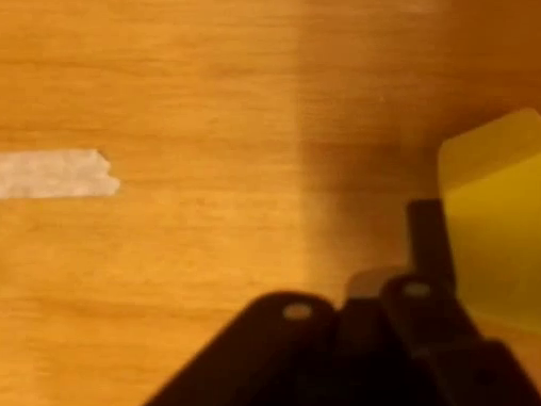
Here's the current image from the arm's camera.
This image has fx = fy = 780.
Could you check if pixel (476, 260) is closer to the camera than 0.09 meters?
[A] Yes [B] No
[B] No
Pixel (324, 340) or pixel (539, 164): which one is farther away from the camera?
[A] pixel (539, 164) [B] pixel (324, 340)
[A] pixel (539, 164)
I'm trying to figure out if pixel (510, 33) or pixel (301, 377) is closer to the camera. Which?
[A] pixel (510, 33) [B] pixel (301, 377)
[B] pixel (301, 377)
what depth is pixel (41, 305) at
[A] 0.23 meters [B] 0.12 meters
[A] 0.23 meters
